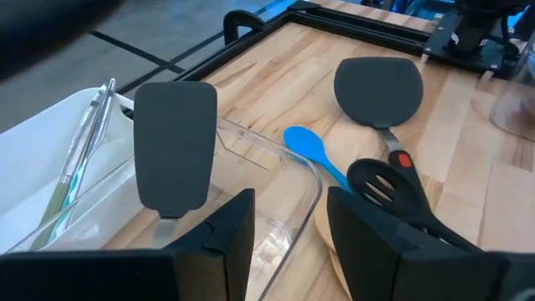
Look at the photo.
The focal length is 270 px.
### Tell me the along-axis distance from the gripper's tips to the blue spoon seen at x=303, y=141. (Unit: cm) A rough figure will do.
Something like 24 centimetres.

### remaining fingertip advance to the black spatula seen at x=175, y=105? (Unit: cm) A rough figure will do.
About 15 centimetres.

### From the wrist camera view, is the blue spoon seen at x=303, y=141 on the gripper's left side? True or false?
False

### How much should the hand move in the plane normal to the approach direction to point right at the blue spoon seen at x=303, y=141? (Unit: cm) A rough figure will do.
It's 3 centimetres to the right and 5 centimetres down.

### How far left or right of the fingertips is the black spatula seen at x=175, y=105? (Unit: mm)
Probably 96 millimetres to the left.

